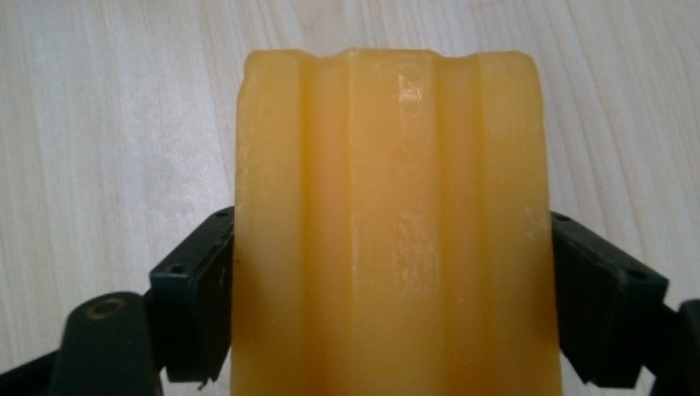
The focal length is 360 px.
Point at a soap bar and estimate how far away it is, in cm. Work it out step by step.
Position in the image: (395, 269)
Opposite edges: (236, 222), (548, 222)
Apparent span = 548 − 236 = 312 px
True span ≈ 6.3 cm
Distance from the camera = focal length × true span ÷ apparent span = 360 × 6.3 ÷ 312 = 7.3 cm
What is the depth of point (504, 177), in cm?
7.1
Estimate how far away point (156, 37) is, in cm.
17.5
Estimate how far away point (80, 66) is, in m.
0.172
